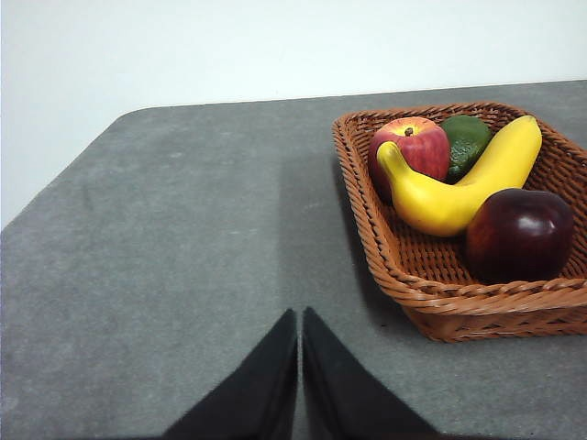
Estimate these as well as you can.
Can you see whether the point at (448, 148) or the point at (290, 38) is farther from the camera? The point at (290, 38), I'd say.
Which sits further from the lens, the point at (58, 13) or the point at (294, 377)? Farther: the point at (58, 13)
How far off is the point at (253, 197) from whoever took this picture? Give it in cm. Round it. I'd estimate 43 cm.
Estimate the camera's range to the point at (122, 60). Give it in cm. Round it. 66 cm or so.
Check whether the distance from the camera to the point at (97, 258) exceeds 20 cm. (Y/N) Y
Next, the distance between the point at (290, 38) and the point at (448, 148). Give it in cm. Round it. Somewhere around 40 cm.
